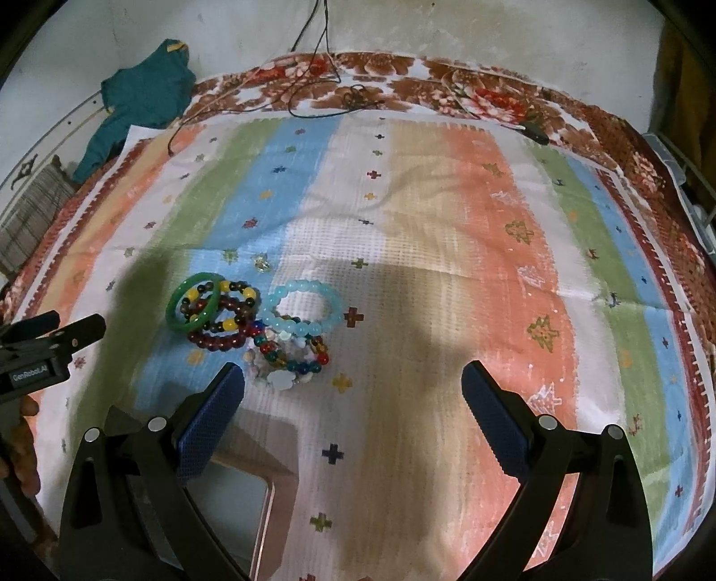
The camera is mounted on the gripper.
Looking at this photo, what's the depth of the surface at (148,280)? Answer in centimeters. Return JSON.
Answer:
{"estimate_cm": 27}
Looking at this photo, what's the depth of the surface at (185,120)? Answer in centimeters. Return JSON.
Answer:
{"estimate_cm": 55}
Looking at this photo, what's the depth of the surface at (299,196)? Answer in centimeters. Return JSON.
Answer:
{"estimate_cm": 33}
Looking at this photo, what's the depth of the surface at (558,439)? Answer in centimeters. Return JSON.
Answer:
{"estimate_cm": 5}
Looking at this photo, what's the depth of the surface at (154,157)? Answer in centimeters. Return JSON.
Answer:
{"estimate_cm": 46}
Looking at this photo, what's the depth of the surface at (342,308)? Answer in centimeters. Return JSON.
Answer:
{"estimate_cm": 24}
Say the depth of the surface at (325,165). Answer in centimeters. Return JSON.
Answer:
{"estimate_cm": 37}
